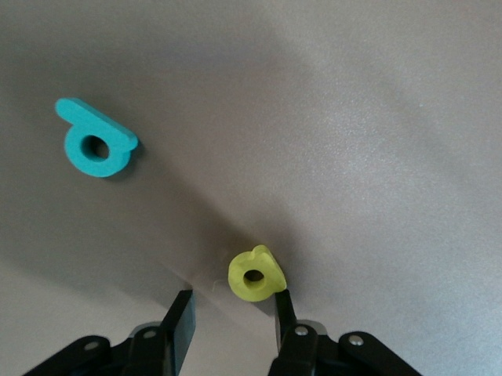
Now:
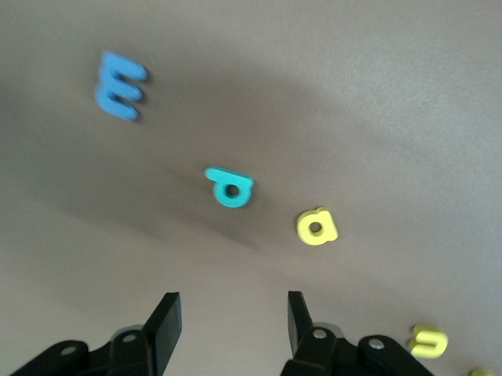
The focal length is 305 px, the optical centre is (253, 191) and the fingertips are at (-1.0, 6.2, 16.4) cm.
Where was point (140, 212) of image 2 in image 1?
out of view
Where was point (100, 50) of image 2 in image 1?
out of view
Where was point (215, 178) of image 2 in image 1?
[71, 118]
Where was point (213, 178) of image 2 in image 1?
[68, 118]
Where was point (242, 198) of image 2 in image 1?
[112, 166]
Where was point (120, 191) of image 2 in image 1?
out of view
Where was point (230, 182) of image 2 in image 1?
[96, 132]
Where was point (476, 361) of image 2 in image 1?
out of view
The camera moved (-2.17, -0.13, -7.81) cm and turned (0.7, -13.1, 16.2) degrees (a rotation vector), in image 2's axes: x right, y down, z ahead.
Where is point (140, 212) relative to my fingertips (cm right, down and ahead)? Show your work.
Same point in image 1: out of view, so can't triangulate
Depth ~ 23.3 cm
Right of the camera = (x - centre x) * depth / focal length = (140 - 253) * 23.3 / 305 = -8.6 cm
Down from the camera = (y - centre y) * depth / focal length = (212 - 191) * 23.3 / 305 = 1.6 cm
Offset = (right, down, depth) - fingertips = (-8.6, 1.6, 23.3) - (-1.0, 6.2, 16.4) = (-7.6, -4.6, 6.9) cm
Would closing now pinch that exact spot? no
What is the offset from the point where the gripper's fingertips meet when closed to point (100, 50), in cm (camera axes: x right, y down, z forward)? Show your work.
Same point in image 1: out of view, so can't triangulate
Depth ~ 19.6 cm
Right of the camera ~ -9.9 cm
Down from the camera ~ -9.2 cm
Offset = (right, down, depth) - fingertips = (-9.9, -9.2, 19.6) - (-1.0, 6.2, 16.4) = (-8.9, -15.4, 3.2) cm
Would closing now pinch that exact spot? no
